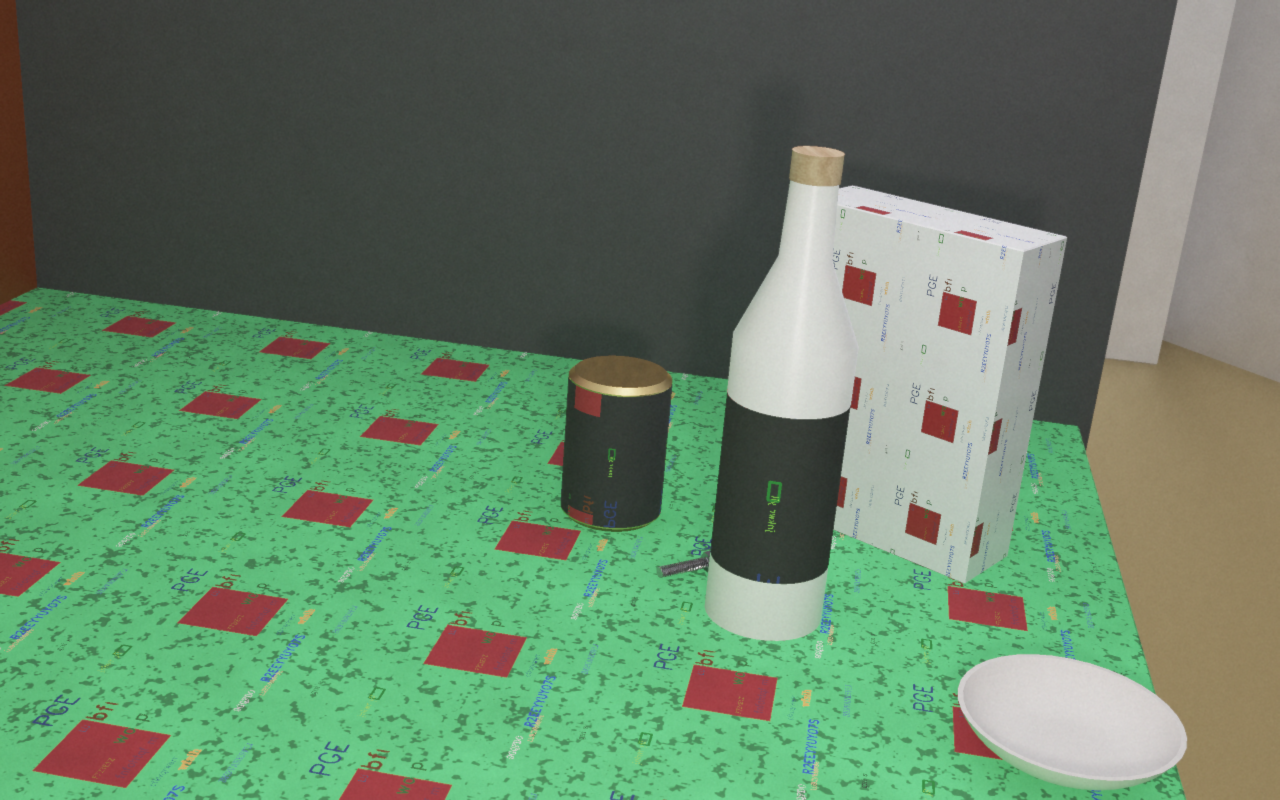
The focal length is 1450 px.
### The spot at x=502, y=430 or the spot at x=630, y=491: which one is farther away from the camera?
spot at x=502, y=430

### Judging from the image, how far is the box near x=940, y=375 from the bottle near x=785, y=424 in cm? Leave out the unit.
16.9

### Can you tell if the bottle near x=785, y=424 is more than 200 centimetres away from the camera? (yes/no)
No

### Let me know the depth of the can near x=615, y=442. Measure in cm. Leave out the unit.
100.2

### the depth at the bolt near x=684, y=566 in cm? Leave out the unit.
97.2

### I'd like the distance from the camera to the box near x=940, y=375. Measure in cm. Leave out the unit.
97.3

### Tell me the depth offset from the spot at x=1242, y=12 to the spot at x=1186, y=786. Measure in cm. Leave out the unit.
-153.7

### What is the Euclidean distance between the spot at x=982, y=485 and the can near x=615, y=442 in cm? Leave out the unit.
25.1

